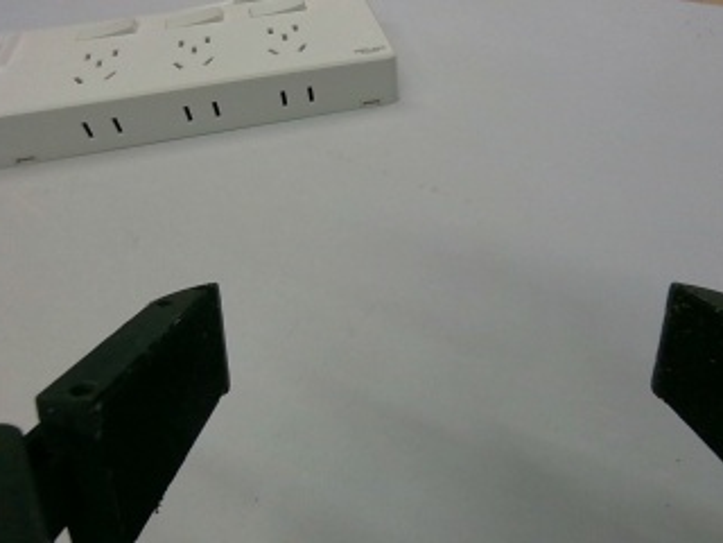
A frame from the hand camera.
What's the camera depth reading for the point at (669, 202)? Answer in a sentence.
In this image, the depth of the point at (669, 202) is roughly 183 millimetres.
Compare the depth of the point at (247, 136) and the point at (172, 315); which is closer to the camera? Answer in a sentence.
Of the point at (247, 136) and the point at (172, 315), the lower depth value goes to the point at (172, 315).
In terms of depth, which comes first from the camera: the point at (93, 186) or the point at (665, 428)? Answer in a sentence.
The point at (93, 186) and the point at (665, 428) differ in depth, and the closer of them is the point at (665, 428).
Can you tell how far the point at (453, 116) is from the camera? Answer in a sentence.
The camera's distance to the point at (453, 116) comes out to 233 millimetres.
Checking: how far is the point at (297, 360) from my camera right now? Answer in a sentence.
Seen from the camera, the point at (297, 360) lies at a depth of 151 millimetres.
